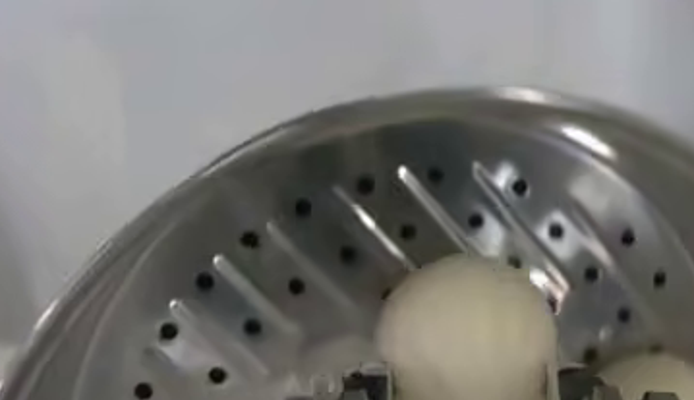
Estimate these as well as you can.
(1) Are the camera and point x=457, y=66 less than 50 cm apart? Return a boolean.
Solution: True
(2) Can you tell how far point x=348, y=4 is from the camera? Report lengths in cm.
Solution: 39.3 cm.
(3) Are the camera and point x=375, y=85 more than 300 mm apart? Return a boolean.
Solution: True
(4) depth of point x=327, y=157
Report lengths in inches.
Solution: Roughly 9.7 in from the viewpoint.
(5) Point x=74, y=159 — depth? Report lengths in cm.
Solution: Depth: 38.5 cm.
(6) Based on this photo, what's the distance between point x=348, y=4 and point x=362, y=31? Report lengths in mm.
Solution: Best guess: 17 mm.
